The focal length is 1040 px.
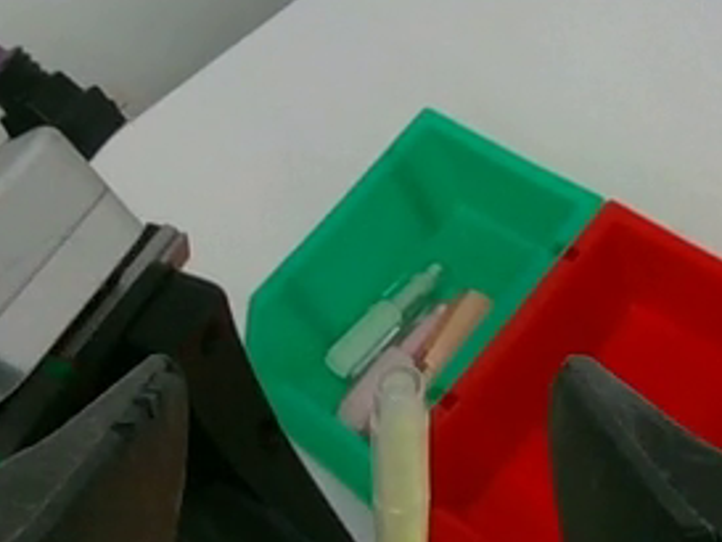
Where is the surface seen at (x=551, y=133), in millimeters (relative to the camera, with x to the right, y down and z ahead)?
(114, -82, 617)

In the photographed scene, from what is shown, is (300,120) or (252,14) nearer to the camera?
(300,120)

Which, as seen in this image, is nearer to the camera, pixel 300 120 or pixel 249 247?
pixel 249 247

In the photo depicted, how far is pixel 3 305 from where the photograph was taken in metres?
0.152

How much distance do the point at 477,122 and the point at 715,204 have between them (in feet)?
0.515

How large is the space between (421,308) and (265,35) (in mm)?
279

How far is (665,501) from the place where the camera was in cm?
9.2

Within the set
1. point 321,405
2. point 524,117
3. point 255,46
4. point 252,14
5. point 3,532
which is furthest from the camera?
point 252,14

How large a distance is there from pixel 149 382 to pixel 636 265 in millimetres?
396

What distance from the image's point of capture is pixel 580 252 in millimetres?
476

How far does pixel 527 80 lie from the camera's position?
0.645 metres

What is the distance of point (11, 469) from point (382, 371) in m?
0.455

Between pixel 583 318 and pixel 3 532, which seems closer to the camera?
pixel 3 532

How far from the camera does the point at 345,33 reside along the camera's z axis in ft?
2.378

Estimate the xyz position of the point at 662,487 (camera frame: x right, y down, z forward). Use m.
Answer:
(0.027, 0.020, 0.095)

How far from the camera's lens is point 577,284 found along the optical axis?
483 millimetres

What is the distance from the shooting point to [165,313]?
0.707 feet

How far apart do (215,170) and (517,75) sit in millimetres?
209

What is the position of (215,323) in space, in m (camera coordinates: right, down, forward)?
(-0.030, 0.011, 0.218)

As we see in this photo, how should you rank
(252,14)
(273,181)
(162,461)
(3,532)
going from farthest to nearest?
(252,14)
(273,181)
(162,461)
(3,532)

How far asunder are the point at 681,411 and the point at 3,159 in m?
0.410

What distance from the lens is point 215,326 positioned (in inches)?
8.60

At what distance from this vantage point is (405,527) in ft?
0.616
